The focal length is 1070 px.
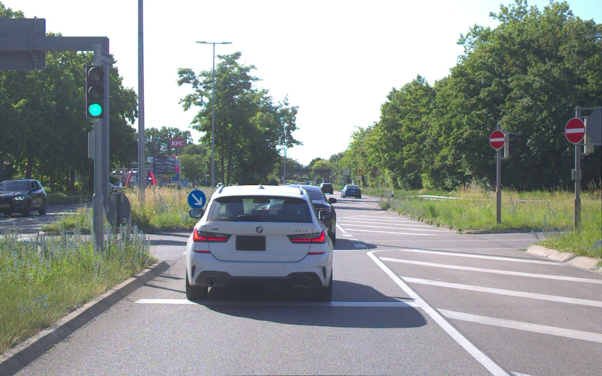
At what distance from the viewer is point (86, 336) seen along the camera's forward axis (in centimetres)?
1020

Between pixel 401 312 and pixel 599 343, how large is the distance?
269 centimetres

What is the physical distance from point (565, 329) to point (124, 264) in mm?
6806

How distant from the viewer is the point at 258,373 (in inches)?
336

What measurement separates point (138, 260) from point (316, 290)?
501 cm

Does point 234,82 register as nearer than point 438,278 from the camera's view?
No

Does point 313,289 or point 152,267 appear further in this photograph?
point 152,267

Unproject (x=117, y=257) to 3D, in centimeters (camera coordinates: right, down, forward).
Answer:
(-277, 111, 1636)

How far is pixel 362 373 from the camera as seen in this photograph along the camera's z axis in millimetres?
8500

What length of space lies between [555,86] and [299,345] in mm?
67381

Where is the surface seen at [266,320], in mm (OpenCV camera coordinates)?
(-355, 1483, 11802)

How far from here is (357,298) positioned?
550 inches

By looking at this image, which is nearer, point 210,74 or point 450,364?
point 450,364

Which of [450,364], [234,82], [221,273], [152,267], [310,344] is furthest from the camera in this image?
[234,82]

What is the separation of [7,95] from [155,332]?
69155 millimetres

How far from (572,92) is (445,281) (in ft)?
198

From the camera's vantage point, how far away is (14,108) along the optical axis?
7413 cm

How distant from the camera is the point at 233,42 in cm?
6793

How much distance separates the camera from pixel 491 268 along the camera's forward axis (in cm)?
1922

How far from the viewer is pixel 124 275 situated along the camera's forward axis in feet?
48.9

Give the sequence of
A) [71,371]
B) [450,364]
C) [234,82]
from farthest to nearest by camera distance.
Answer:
[234,82]
[450,364]
[71,371]

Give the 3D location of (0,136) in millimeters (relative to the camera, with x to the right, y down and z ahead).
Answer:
(-21445, -3398, 77058)

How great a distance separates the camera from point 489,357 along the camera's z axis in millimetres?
9380
